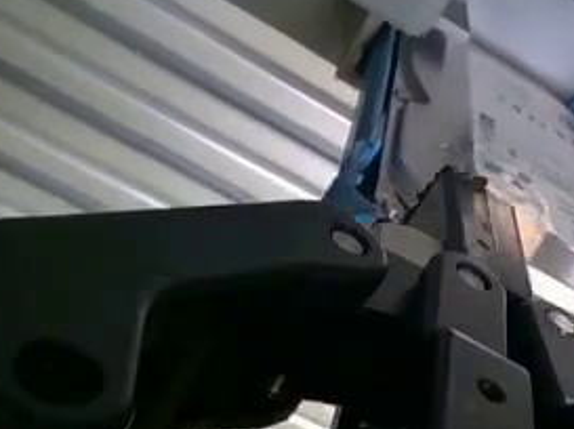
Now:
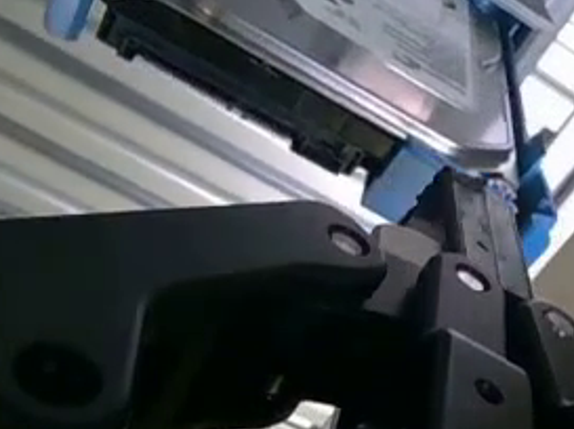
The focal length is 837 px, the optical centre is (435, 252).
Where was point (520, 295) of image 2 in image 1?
on the gripper
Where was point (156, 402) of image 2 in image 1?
on the gripper
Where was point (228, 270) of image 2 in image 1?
on the gripper
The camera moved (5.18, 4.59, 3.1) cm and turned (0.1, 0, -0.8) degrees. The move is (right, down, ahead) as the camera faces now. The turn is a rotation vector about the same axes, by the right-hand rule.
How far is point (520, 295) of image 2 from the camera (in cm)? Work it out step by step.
In image 1: it moves with the camera, so can't triangulate
Depth ≈ 13.3 cm
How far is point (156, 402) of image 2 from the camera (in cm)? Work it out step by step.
In image 1: it moves with the camera, so can't triangulate
Depth ≈ 9.4 cm
